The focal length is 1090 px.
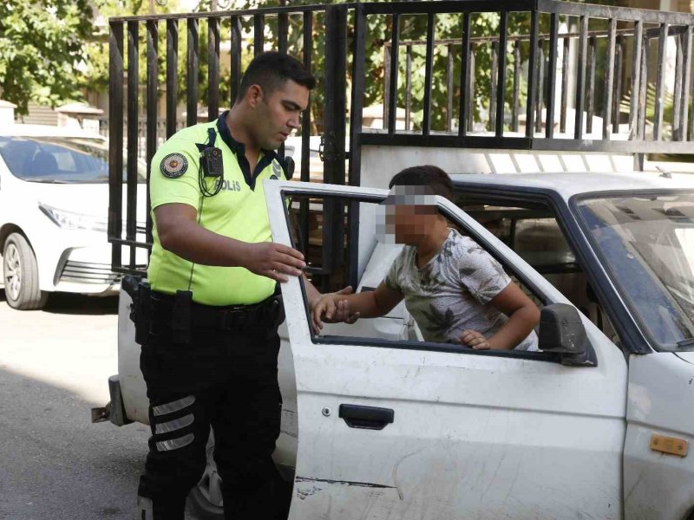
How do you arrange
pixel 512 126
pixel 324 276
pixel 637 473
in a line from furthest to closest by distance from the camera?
pixel 512 126 > pixel 324 276 > pixel 637 473

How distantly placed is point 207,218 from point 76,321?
629 centimetres

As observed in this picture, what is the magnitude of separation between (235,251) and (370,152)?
5.24 feet

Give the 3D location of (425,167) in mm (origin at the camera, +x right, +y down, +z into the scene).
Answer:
(240, -283, 3333)

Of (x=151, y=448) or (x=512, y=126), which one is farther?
(x=512, y=126)

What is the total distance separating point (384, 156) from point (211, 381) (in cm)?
153

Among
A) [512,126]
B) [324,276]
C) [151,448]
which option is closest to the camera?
[151,448]

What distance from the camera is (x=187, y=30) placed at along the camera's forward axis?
204 inches

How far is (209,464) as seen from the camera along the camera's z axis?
14.0 ft

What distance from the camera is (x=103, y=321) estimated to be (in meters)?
9.37

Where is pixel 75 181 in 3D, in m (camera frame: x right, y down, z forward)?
(-2.52, -0.73, 10.07)

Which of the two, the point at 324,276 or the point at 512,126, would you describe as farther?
the point at 512,126

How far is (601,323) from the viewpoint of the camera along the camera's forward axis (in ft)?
12.9

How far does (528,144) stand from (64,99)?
45.3 feet

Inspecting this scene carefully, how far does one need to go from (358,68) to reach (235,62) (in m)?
0.62

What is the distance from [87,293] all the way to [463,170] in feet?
18.1

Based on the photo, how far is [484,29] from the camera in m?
11.8

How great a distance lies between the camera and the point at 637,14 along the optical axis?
4727 millimetres

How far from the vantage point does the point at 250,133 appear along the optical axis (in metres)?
3.42

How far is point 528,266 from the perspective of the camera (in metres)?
3.15

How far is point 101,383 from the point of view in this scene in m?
7.06

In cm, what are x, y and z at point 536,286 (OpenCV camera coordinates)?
(54, 8, 310)

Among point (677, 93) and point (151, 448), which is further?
point (677, 93)
